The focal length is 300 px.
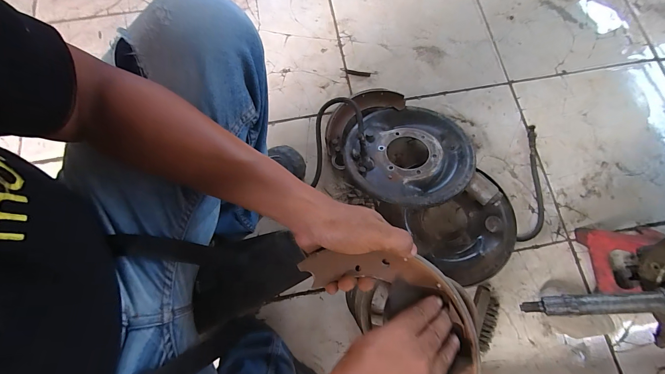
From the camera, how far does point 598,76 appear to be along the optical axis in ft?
2.47

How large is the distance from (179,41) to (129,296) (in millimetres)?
266

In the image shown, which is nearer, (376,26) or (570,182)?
(570,182)

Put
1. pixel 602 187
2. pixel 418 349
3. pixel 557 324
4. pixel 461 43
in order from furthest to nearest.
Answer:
1. pixel 461 43
2. pixel 602 187
3. pixel 557 324
4. pixel 418 349

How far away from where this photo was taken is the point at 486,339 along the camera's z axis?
0.58m

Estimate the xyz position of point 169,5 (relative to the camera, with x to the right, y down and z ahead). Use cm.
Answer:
(-15.2, -17.0, 27.8)

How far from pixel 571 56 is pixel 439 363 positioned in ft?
2.89

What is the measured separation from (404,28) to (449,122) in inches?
12.17

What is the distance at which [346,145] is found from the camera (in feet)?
2.19

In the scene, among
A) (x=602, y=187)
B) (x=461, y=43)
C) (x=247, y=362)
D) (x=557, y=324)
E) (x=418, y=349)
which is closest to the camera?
(x=418, y=349)

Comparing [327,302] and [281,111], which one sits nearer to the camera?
[327,302]

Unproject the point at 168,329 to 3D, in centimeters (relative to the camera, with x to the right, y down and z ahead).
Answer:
(-18.2, 15.8, 32.9)

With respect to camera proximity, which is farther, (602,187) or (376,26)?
(376,26)

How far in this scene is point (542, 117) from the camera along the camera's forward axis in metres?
0.72

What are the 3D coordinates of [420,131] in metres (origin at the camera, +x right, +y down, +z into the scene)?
(0.202, -0.127, 0.680)

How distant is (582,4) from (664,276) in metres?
0.77

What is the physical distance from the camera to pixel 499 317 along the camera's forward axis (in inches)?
24.12

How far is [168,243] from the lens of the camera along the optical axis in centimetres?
33.6

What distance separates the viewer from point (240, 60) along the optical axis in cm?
31.0

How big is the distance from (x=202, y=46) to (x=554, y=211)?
759 mm

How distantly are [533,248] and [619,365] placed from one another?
0.26 m

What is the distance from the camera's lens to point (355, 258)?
0.31 metres

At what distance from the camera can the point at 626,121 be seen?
71.5 cm
